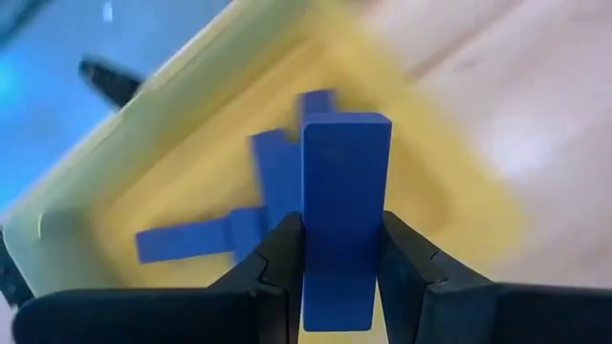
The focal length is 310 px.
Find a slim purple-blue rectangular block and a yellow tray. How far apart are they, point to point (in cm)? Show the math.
Slim purple-blue rectangular block: at (345, 138), depth ~ 8.4 cm
Yellow tray: at (158, 171), depth ~ 25.0 cm
Offset in the image plane ~ 13.1 cm
Depth offset = 25.0 - 8.4 = 16.6 cm
Straight-line distance = sqrt(offset in the image plane**2 + depth offset**2) = sqrt(13.1**2 + 16.6**2) = 21.1 cm
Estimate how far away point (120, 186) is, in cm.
25.4
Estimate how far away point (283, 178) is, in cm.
20.6
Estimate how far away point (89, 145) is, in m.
0.215
